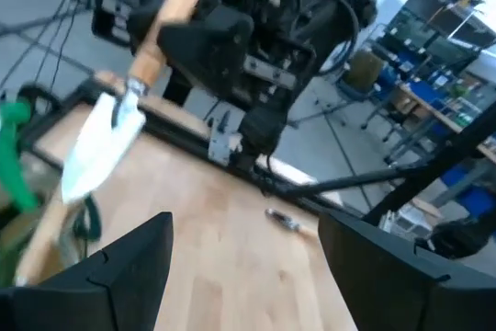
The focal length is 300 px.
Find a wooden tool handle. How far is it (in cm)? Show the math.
Position in the image: (47, 233)
Opposite edges: (34, 234), (55, 243)
Size in pixels = sqrt((55 - 34)^2 + (243 - 234)^2) = 23 px
Actual size ≈ 1.7 cm
Distance from the camera = focal length * actual size / size in pixels = 300 * 1.7 / 23 = 22.2 cm
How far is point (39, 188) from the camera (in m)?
0.263
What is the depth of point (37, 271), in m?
0.209
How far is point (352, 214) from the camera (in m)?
0.772
